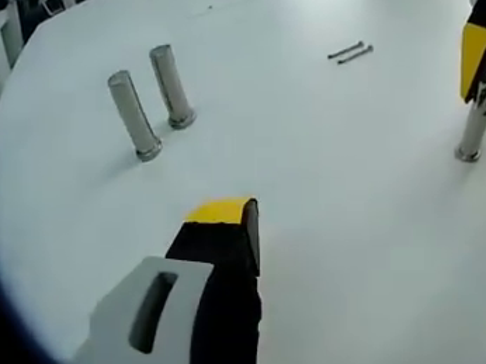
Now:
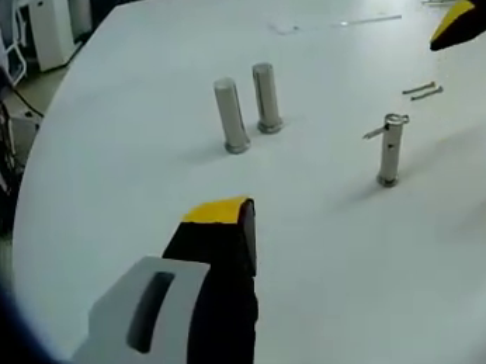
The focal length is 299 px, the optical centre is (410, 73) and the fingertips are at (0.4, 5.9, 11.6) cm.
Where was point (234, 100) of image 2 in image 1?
[132, 95]
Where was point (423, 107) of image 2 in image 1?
[352, 70]
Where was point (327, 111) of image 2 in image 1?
[245, 91]
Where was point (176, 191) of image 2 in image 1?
[94, 217]
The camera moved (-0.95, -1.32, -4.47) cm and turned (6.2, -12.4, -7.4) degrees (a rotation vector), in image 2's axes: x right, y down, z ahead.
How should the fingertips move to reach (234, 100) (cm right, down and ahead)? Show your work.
In image 1: (132, 95)
Lens distortion: too large to triangulate
Depth by eye ≈ 21.4 cm
Right of the camera ≈ -14.4 cm
Down from the camera ≈ 2.2 cm
From the fingertips = (right, down, depth) - fingertips = (-14.4, 2.2, 21.4) - (0.4, 5.9, 11.6) = (-14.8, -3.7, 9.8) cm
Between the fingers? no
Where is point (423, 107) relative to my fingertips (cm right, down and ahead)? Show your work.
In image 1: (352, 70)
Lens distortion: small
With the camera's turn undone = (352, 70) rotated by (-6.2, 12.4, 7.4) degrees = (416, 99)
Parallax in y = 99 - 107 = -8 px, too small to triangulate
Depth by eye ≈ 34.3 cm
Right of the camera = (x - centre x) × depth / focal length = (423 - 410) × 34.3 / 299 = 1.5 cm
Down from the camera = (y - centre y) × depth / focal length = (107 - 73) × 34.3 / 299 = 3.9 cm
From the fingertips = (right, down, depth) - fingertips = (1.5, 3.9, 34.3) - (0.4, 5.9, 11.6) = (1.1, -2.0, 22.7) cm
Between the fingers? no
